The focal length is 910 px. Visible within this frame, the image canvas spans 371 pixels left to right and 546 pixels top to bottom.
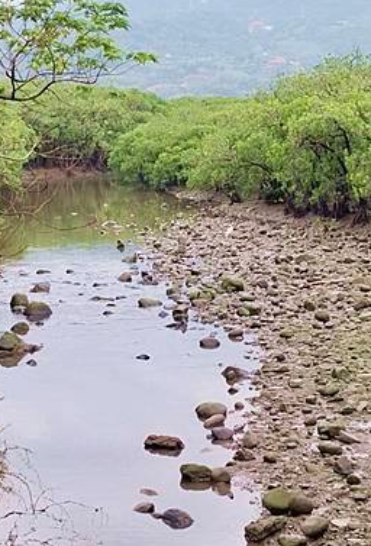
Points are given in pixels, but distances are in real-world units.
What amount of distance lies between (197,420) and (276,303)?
6960mm

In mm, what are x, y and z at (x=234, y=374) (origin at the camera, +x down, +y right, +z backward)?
(1698, 813, -15237)

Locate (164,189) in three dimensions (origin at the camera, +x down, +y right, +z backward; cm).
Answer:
(-483, -120, -5233)

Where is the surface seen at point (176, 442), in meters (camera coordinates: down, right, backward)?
(2.28, -0.13, -12.27)

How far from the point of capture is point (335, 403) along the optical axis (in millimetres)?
13189

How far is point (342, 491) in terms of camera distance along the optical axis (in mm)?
10154

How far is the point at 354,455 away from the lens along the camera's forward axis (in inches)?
441

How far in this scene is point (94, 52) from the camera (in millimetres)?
9622

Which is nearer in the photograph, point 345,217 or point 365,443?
point 365,443

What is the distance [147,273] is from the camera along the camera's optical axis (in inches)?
996

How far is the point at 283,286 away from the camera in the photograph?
71.0 feet

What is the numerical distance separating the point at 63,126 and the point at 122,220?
2262 centimetres

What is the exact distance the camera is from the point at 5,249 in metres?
30.2

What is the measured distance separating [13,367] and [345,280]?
8.48 m

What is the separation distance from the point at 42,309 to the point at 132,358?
4.35m

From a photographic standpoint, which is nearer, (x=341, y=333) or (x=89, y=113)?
(x=341, y=333)

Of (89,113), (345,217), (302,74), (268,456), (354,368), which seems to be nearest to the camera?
(268,456)

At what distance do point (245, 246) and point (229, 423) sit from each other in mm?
15400

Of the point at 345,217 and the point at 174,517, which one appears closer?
the point at 174,517

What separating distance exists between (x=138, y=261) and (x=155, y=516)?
58.0 feet

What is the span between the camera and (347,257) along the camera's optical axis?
80.0ft

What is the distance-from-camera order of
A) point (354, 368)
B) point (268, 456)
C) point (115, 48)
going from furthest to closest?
1. point (354, 368)
2. point (268, 456)
3. point (115, 48)

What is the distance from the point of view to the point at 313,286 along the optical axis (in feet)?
69.8
